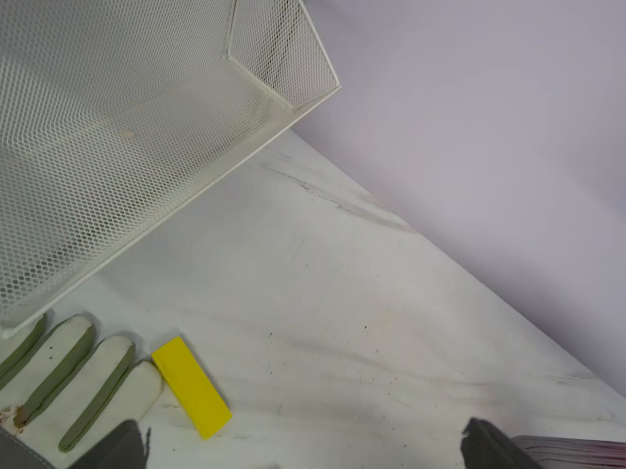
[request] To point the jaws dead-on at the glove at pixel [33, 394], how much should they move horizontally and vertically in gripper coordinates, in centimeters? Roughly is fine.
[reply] It's 23 centimeters left and 13 centimeters down in the gripper's frame.
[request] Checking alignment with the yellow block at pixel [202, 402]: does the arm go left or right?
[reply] My answer: left.
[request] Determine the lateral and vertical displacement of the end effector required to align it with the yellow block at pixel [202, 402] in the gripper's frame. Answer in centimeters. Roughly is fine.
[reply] Shift 10 centimeters left and 17 centimeters down.
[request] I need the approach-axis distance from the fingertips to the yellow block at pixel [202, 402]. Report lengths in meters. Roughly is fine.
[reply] Roughly 0.15 meters ahead of the tips.
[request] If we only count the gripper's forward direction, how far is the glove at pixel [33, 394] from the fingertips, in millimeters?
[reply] Approx. 128 millimeters.
